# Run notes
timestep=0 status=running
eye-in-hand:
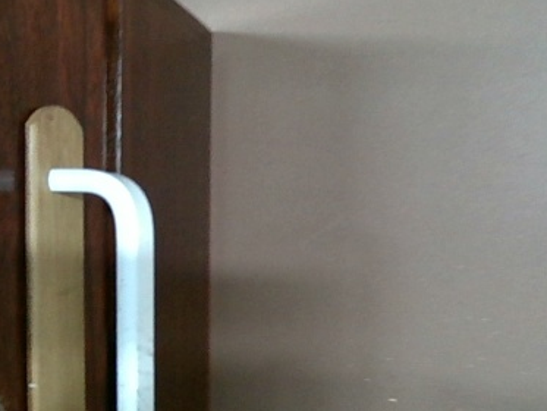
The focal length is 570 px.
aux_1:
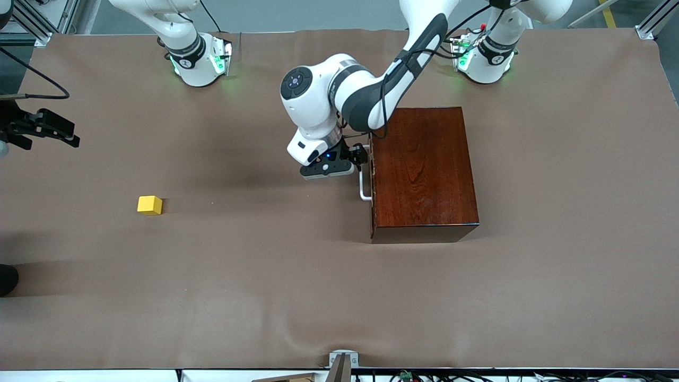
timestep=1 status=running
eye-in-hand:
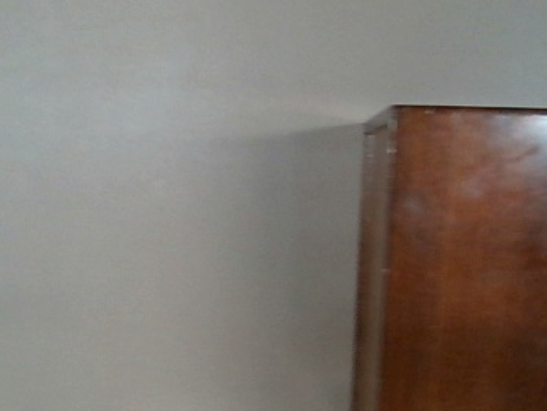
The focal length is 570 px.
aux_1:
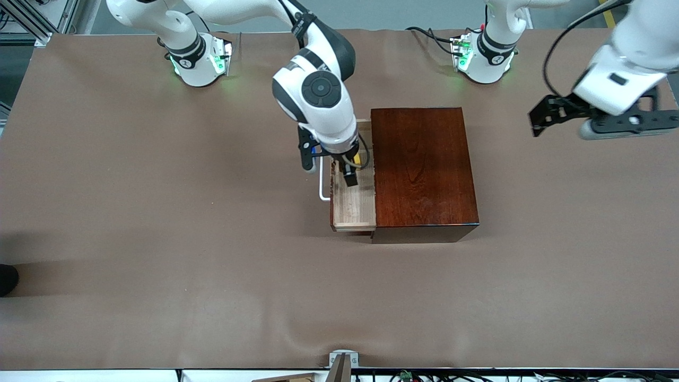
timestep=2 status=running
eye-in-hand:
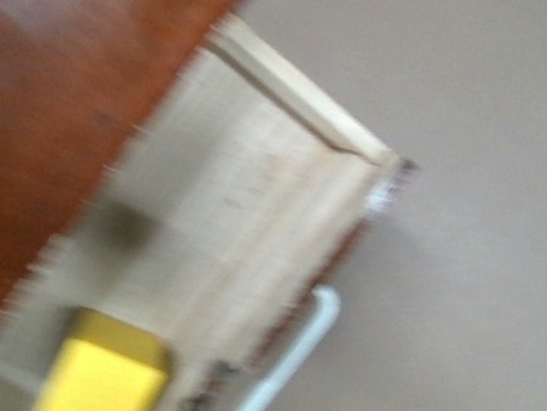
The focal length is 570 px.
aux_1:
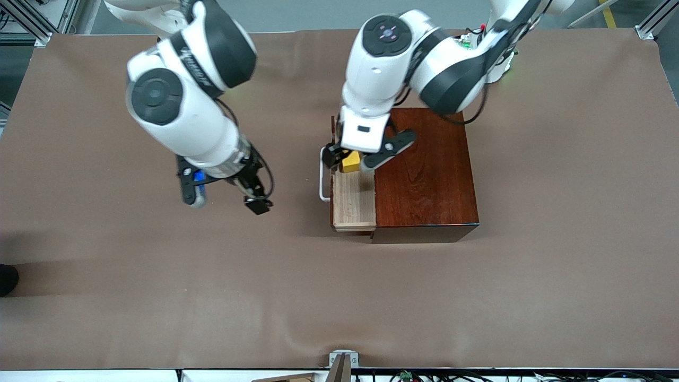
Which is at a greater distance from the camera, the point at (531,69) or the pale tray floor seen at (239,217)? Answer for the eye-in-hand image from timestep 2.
the point at (531,69)
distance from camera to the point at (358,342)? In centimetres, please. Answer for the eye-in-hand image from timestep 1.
about 56.6 centimetres
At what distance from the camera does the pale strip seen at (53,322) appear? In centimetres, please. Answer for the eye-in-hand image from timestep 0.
about 17.7 centimetres
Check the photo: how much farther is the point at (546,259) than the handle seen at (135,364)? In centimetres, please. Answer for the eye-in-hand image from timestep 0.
about 11.5 centimetres
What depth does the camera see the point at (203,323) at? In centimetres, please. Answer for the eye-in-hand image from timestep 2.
about 33.5 centimetres
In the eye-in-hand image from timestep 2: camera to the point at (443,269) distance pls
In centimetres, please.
about 50.7 centimetres
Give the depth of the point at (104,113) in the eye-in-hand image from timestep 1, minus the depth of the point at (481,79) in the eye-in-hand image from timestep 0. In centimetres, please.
31.1 centimetres
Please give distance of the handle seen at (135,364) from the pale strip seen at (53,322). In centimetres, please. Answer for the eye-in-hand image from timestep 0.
about 3.0 centimetres
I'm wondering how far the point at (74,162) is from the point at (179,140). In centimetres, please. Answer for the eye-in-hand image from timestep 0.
about 10.0 centimetres
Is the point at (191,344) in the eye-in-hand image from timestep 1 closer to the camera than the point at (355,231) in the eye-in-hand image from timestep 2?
no
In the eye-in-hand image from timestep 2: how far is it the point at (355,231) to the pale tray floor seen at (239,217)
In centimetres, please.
about 8.4 centimetres
